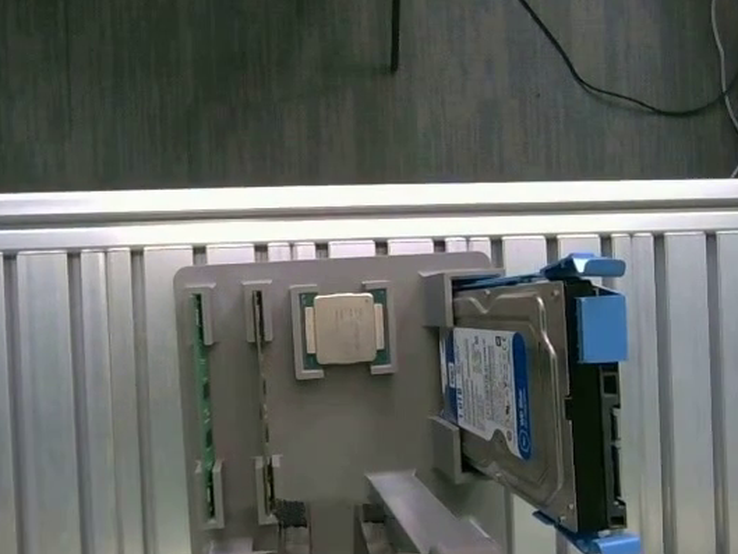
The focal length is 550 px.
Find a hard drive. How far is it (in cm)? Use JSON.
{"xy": [508, 391], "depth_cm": 26.4}
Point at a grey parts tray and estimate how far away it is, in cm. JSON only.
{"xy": [320, 434], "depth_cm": 35.4}
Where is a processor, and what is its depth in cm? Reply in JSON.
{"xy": [341, 327], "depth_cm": 34.3}
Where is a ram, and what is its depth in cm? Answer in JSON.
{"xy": [264, 405], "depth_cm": 34.6}
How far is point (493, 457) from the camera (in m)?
0.285
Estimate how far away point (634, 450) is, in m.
0.383
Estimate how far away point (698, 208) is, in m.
0.391
